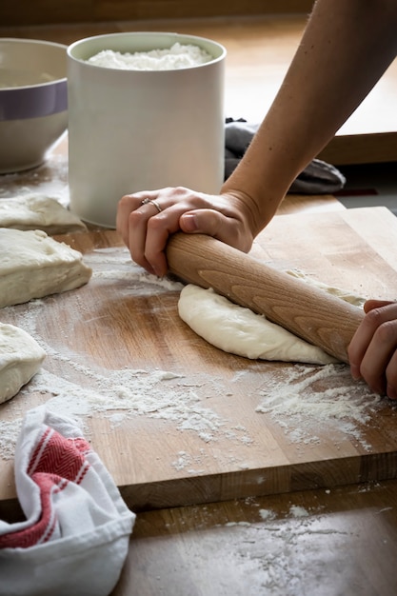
the wooden rolling pin camera distance: 5 ft
depth order the gray cloth at (302, 183) vs the flattened dough at (250, 326) - farther: the gray cloth
